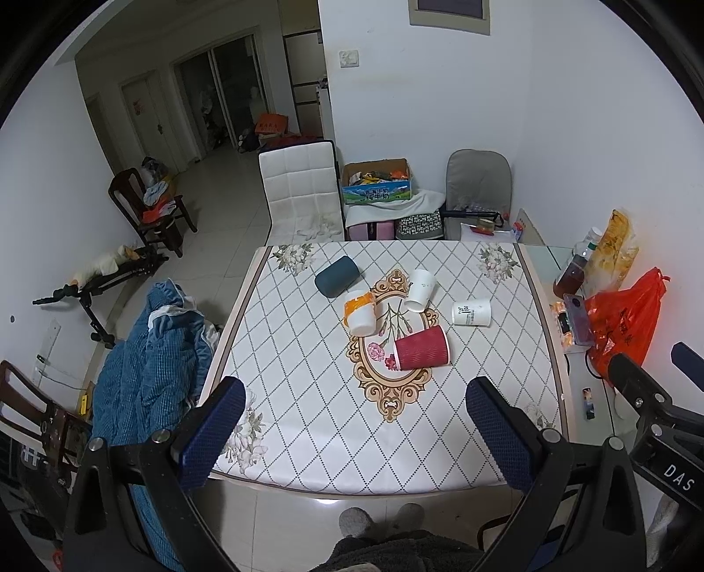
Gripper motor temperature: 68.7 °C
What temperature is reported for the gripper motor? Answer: 68.7 °C.
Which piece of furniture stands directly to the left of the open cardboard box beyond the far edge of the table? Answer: A white chair.
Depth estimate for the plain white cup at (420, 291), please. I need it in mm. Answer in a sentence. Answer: The camera's distance to the plain white cup at (420, 291) comes out to 640 millimetres.
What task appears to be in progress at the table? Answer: Possibly gathering or sorting cups.
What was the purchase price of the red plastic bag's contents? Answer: The photo cannot show that.
